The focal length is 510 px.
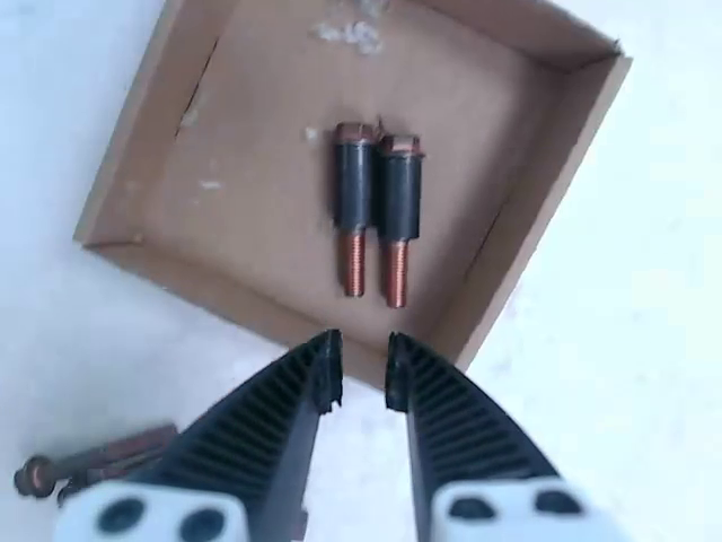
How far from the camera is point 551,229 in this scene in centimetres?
22.6

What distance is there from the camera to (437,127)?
218 mm

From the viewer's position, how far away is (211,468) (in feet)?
0.28

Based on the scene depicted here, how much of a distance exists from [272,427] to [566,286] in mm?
174

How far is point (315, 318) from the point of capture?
0.23m

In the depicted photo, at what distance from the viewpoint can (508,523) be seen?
0.237ft

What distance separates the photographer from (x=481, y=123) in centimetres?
21.8

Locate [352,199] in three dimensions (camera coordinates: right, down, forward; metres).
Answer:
(-0.007, -0.029, 0.208)

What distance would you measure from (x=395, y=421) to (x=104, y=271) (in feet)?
0.49

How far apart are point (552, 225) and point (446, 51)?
0.09 meters

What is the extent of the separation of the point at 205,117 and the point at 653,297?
214mm

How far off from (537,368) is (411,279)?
0.07 metres

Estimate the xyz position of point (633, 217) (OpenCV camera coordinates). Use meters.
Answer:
(0.117, -0.024, 0.227)

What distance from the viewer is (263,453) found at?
8.9 cm

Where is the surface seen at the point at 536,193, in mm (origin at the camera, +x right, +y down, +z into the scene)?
(63, -29, 192)

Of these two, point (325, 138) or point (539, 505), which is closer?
point (539, 505)

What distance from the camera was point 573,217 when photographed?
0.23m

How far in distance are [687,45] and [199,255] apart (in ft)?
0.75

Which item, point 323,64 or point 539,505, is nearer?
point 539,505

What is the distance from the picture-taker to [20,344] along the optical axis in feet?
0.76
